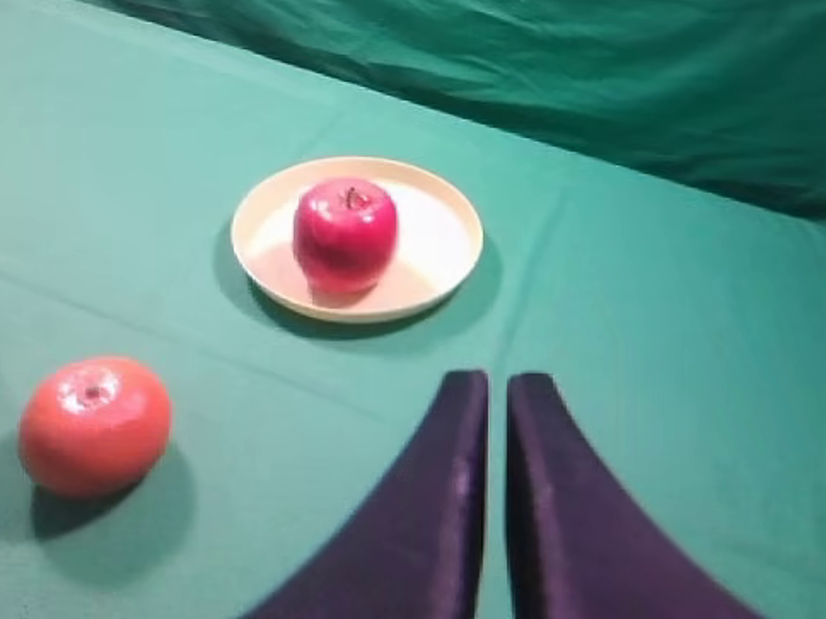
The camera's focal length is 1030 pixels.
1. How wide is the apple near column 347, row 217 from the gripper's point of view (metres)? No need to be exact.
About 0.06 metres across.
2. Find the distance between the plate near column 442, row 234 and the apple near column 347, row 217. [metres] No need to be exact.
0.10 metres
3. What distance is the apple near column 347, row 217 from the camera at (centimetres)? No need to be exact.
Its depth is about 58 centimetres.
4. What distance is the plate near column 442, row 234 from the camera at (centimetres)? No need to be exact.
About 66 centimetres from the camera.
